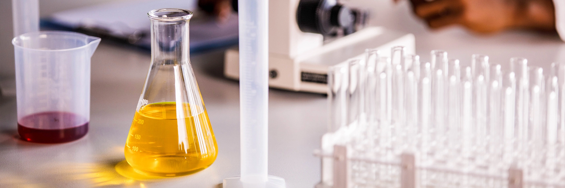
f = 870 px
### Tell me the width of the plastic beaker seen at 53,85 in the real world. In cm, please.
~7.2 cm

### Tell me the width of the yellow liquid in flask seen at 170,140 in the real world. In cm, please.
~7.7 cm

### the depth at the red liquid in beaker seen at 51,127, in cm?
~85.5 cm

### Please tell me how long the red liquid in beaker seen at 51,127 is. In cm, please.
~6.9 cm

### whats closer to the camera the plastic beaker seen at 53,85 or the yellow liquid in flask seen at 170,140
the yellow liquid in flask

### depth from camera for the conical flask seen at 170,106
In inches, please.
~30.0 in

